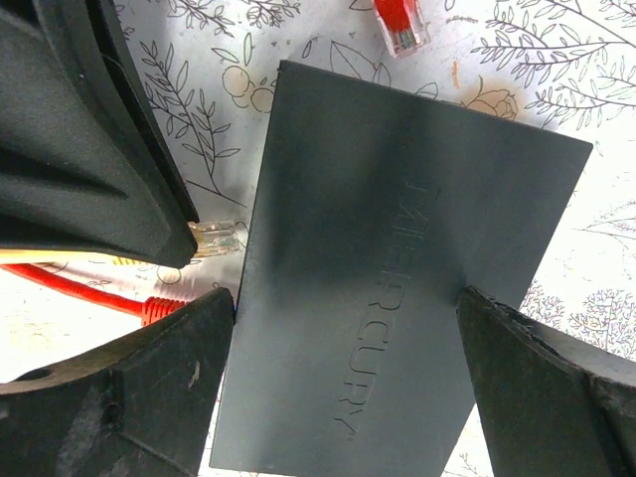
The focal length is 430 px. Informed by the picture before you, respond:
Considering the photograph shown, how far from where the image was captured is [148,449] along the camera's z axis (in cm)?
8.7

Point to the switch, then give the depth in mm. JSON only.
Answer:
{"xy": [399, 229], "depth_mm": 137}

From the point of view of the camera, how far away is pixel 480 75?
0.143 metres

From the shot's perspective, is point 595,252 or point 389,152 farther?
point 595,252

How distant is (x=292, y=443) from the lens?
0.171 meters

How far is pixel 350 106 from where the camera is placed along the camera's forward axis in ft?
0.403

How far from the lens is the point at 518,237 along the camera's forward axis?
0.457 feet

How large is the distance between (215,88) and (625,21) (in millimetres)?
139

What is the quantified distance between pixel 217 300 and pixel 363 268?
0.047 metres

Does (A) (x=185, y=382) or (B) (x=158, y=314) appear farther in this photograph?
(B) (x=158, y=314)

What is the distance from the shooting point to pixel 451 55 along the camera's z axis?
141 millimetres

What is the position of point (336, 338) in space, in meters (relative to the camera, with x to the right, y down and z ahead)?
(0.007, 0.036, 0.153)

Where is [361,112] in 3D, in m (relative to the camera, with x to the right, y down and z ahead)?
(0.013, -0.036, 0.124)

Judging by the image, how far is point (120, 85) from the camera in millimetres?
117

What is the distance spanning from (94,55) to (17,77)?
0.016 m

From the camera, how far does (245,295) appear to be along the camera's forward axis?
0.477 ft

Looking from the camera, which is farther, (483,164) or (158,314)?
(158,314)

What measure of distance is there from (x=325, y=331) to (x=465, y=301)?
0.049 metres
